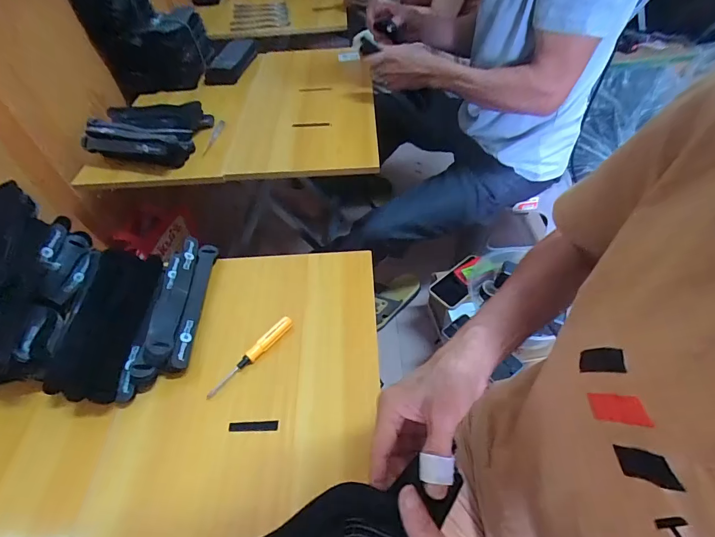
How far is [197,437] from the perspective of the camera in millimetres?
403

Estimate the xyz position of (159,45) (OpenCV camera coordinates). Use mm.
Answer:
(-451, -509, 850)

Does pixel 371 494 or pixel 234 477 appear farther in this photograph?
pixel 234 477

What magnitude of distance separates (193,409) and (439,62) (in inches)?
30.09

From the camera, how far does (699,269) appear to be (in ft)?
0.596

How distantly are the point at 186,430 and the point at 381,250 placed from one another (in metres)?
0.558

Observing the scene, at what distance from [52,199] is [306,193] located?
685 millimetres

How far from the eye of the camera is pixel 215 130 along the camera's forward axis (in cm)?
80.1

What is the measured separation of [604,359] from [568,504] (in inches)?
4.46

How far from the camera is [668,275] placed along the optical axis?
7.79 inches

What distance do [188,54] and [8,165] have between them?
1.495 feet

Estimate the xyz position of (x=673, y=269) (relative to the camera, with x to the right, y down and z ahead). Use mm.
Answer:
(166, 0, 195)

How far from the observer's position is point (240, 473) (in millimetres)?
383

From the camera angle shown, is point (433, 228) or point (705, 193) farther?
point (433, 228)

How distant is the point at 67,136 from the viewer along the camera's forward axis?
755 millimetres

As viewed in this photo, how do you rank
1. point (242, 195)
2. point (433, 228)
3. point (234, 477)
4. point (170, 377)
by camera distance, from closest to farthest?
1. point (234, 477)
2. point (170, 377)
3. point (433, 228)
4. point (242, 195)

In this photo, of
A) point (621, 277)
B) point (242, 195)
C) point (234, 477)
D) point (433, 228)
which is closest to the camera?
point (621, 277)

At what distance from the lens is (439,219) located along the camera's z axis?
845 millimetres

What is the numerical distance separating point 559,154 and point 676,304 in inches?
29.84

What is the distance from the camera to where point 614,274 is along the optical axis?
0.787 feet

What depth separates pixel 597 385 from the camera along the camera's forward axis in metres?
0.225

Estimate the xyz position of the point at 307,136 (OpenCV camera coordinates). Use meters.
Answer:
(-0.118, -0.308, 0.871)

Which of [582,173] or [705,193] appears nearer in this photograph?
[705,193]
